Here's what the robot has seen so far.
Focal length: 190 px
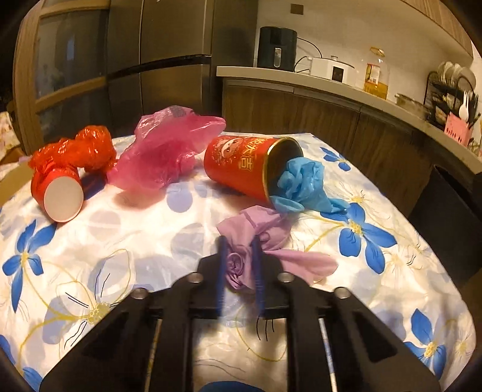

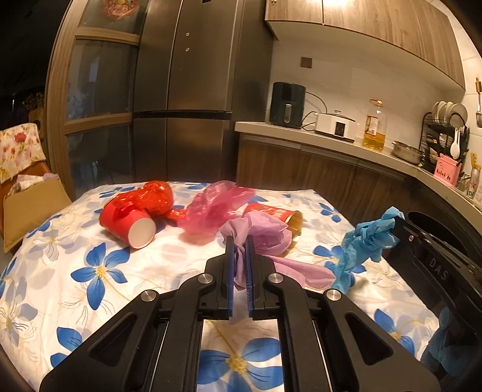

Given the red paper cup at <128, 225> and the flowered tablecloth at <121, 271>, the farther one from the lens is the red paper cup.
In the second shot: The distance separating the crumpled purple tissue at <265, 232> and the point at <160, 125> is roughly forty-one inches.
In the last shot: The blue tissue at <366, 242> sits six inches from the camera.
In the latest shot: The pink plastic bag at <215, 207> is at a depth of eleven inches.
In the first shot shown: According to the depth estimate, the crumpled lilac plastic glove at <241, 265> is four inches from the camera.
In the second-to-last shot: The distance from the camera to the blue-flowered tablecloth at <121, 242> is five inches.
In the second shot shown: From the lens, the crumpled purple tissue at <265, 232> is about five inches away.
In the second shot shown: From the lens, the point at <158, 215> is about thirteen inches away.
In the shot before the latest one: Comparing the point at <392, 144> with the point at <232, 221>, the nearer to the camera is the point at <232, 221>.
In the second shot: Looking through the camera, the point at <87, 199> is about fourteen inches away.
